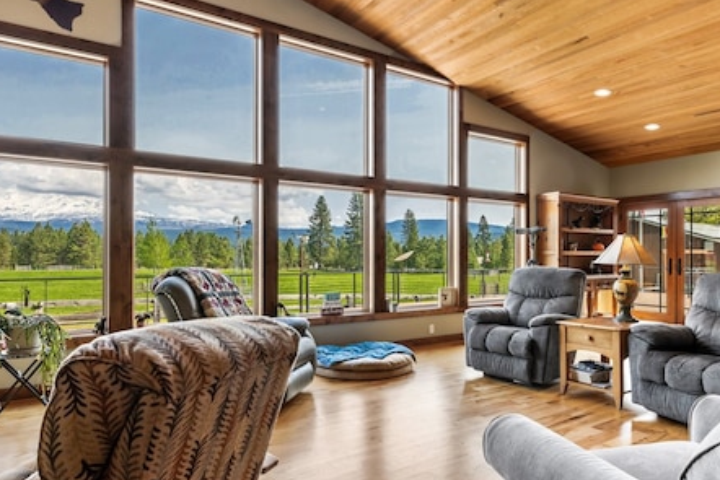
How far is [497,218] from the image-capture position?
282 inches

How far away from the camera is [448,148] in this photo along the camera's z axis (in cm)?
675

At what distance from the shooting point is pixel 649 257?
13.0ft

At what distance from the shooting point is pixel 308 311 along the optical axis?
225 inches

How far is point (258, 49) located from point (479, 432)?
14.1 feet

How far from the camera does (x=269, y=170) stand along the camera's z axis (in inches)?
213

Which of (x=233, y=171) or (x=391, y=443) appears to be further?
(x=233, y=171)

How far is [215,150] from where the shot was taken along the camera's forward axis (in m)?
5.20

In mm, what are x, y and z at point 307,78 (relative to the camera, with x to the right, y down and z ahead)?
(-574, -1772, 5808)

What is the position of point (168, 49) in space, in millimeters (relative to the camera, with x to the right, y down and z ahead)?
(-1793, -1789, 5027)

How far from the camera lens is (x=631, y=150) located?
298 inches

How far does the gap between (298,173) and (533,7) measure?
2812 mm

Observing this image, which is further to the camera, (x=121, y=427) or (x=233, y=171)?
(x=233, y=171)

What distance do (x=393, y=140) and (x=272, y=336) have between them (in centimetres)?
544

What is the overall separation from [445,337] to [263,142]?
3.27m

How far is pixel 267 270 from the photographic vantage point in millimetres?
5384

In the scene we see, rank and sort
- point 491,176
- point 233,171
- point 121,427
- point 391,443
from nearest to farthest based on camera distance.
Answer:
point 121,427 < point 391,443 < point 233,171 < point 491,176

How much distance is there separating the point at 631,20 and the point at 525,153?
9.13ft

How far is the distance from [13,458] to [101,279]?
1.92 metres

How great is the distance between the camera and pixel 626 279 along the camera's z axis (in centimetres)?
408

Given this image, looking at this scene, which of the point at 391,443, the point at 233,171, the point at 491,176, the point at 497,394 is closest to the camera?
the point at 391,443

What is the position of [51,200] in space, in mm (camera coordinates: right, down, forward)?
(-2576, -322, 4469)
